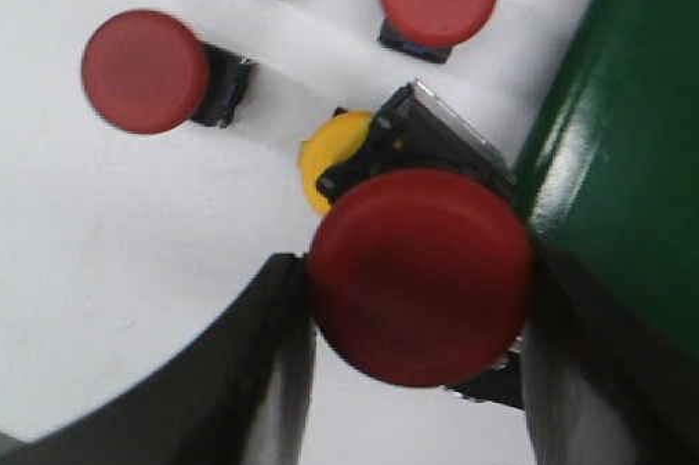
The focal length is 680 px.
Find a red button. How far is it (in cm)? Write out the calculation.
Pixel: (419, 262)
Endpoints: (419, 169), (419, 385)
Size in the image = 385 - 169 = 216 px
Actual size: about 3.5 cm
Depth = focal length * actual size / size in the image = 680 * 3.5 / 216 = 11.0 cm
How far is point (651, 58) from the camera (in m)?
0.222
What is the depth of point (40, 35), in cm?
28.2
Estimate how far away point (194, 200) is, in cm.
29.0
